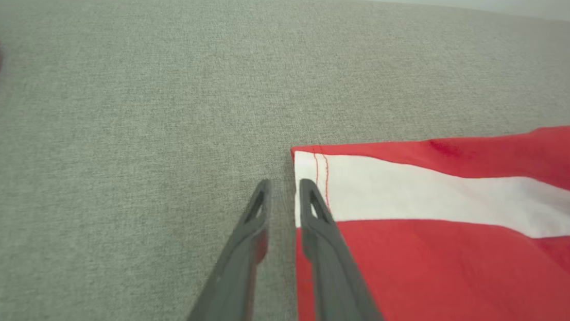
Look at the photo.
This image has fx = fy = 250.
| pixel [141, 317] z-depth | 10.2 centimeters |
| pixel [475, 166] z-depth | 14.6 centimeters |
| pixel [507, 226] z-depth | 13.1 centimeters |
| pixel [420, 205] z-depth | 13.0 centimeters |
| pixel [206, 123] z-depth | 14.7 centimeters |
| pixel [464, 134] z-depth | 16.9 centimeters |
